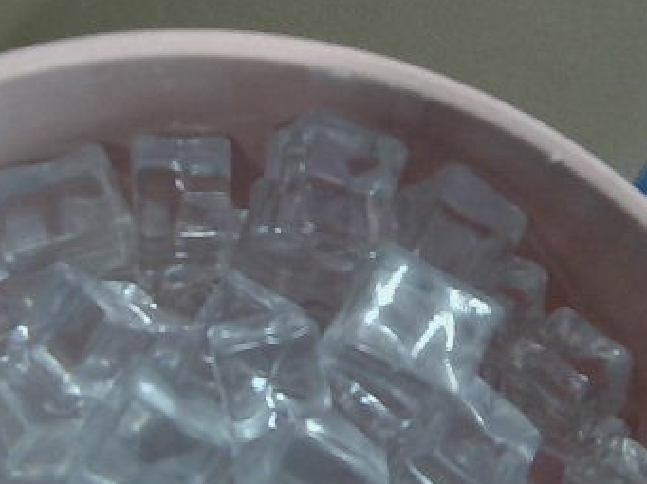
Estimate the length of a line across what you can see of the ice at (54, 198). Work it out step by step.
True span ≈ 2.1 cm
Opposite edges: (45, 162), (72, 263)
Span in the image = √((72 − 45)² + (263 − 162)²) = 105 px
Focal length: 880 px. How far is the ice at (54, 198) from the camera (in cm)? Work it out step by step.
Depth = focal length × true span ÷ span in the image = 880 × 2.1 ÷ 105 = 17.6 cm
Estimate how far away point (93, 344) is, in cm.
17.1
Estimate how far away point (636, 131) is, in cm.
22.3
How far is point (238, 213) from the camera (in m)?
0.178
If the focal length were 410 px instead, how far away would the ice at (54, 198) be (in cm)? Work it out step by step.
Depth = focal length × true span ÷ span in the image = 410 × 2.1 ÷ 105 = 8.2 cm
